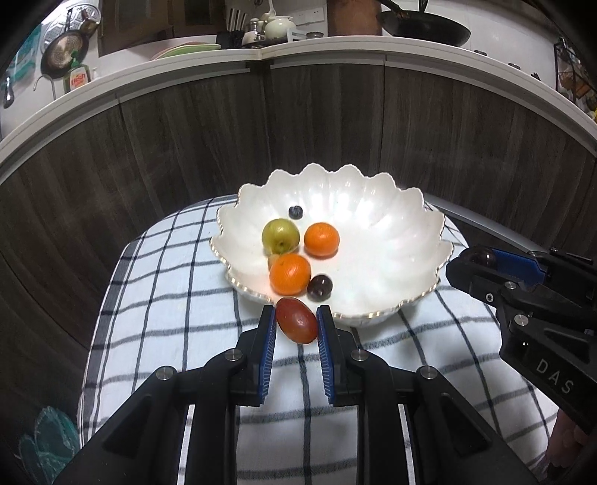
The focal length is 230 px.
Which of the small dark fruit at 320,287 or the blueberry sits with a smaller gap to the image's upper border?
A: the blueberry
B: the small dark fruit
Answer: A: the blueberry
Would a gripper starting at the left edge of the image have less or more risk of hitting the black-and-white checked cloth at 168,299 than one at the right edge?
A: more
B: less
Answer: A: more
